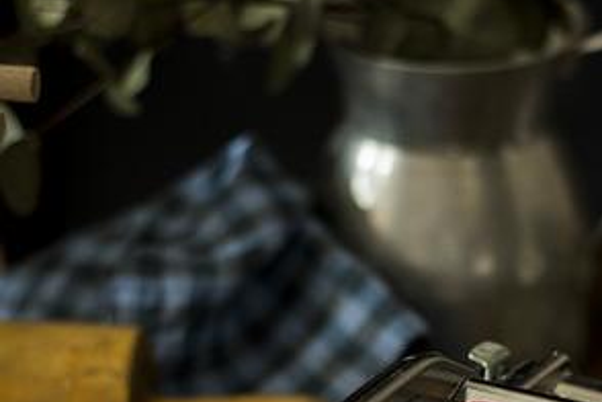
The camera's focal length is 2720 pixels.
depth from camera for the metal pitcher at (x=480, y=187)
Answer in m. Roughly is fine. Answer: 1.42m
